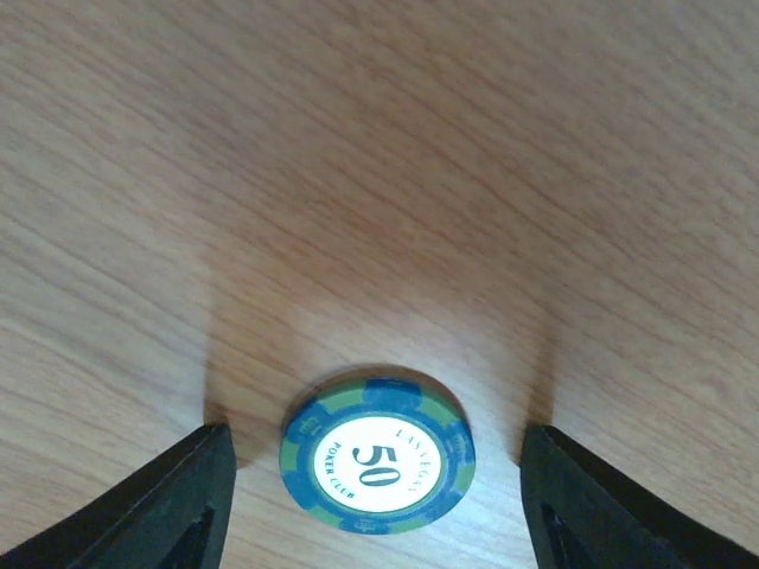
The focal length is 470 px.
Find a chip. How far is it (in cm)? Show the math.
Position in the image: (377, 449)
Edge pixels: (280, 455), (474, 455)
Size in the image = 474 - 280 = 194 px
True size ≈ 3.9 cm
Distance from the camera = focal length * true size / size in the image = 470 * 3.9 / 194 = 9.4 cm
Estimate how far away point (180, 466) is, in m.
0.07
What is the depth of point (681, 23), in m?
0.06
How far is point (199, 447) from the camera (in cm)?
8.0
